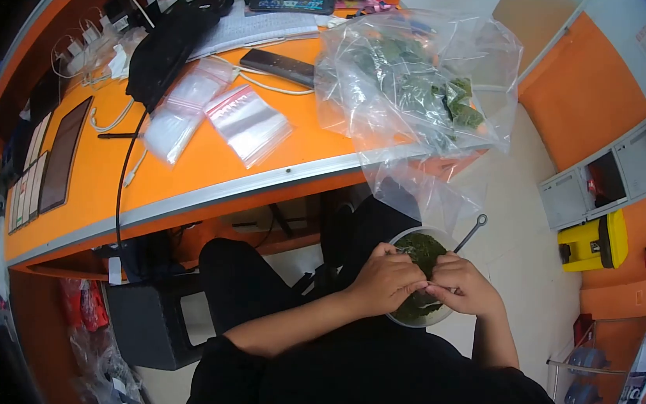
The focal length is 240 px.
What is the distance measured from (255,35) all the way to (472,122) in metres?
0.370

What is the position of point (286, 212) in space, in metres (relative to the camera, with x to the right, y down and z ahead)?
(-0.115, 0.032, 0.750)

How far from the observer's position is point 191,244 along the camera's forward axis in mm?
903

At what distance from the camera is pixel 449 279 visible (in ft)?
0.883

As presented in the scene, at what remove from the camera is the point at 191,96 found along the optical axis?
27.7cm

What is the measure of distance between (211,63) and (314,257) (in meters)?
1.066

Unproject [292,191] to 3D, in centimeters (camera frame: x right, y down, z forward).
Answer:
(-4.1, -1.4, 31.7)

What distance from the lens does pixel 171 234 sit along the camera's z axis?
89.1cm

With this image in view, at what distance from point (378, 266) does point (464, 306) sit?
5.28 inches

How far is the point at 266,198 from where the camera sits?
0.313 metres

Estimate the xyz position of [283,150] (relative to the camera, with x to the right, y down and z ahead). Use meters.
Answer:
(-0.047, -0.061, 0.280)

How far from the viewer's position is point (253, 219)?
744mm

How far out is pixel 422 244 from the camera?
16.52 inches

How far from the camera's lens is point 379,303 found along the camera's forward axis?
291mm

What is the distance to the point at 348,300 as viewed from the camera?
0.305m
